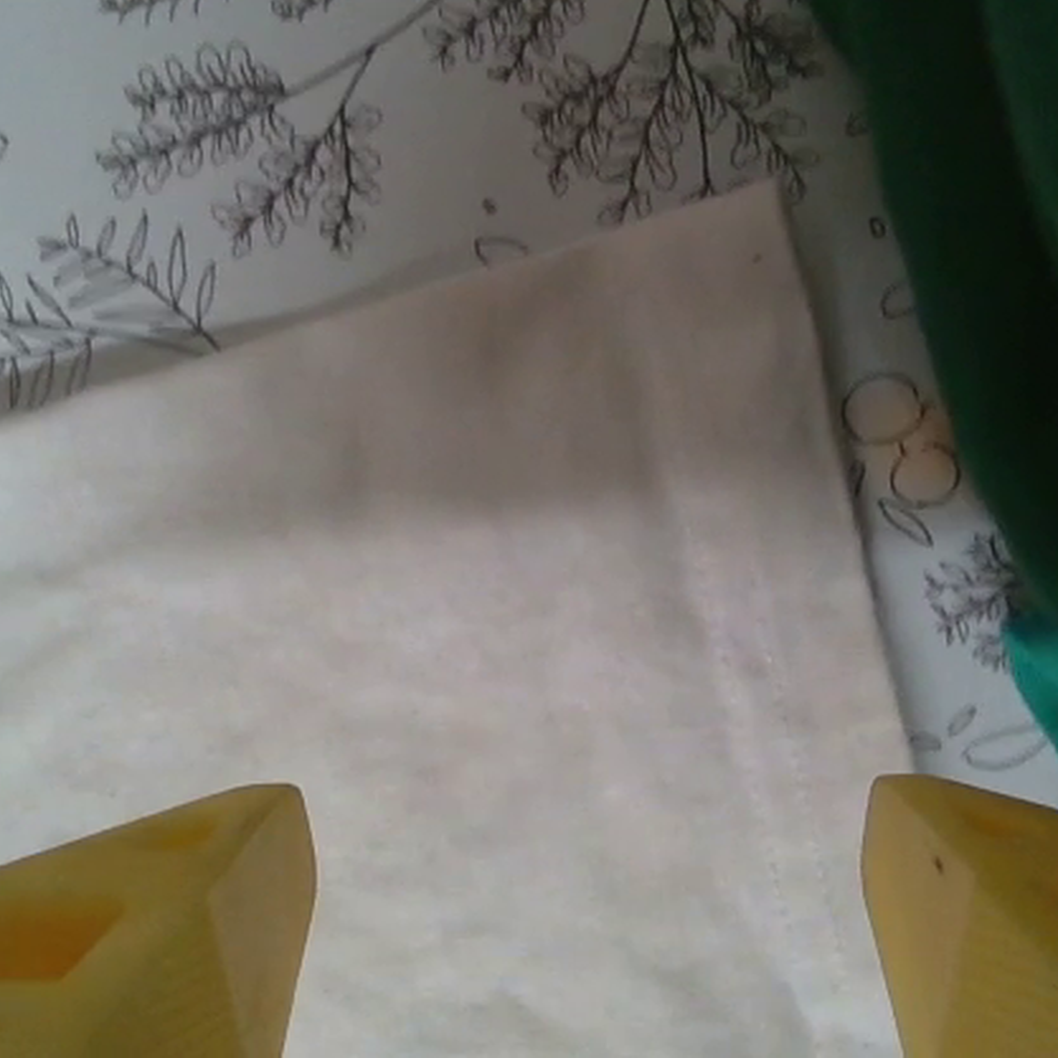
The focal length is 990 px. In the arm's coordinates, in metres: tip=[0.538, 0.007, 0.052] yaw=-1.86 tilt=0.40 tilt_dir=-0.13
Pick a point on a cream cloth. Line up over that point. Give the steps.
Cream cloth: at (391, 602)
Where the gripper would land: (602, 719)
Error right in the picture ~ -0.026 m
Error up in the picture ~ 0.015 m
Picture right, in the arm's axes = (cos(yaw), sin(yaw)) = (cos(-1.86), sin(-1.86)) = (-0.285, -0.958)
Picture up, in the arm's axes = (-sin(yaw), cos(yaw)) = (0.958, -0.285)
Move = error right * picture right + error up * picture up = -0.026 * (-0.285, -0.958) + 0.015 * (0.958, -0.285) = (0.022, 0.021) m
New position = tip + move = (0.538, 0.007) + (0.022, 0.021) = (0.560, 0.028) m
Length of the move = sqrt(0.022**2 + 0.021**2) = 0.030 m
Lined up before moving (within 0.02 m)? 0.030 >= 0.02, so no
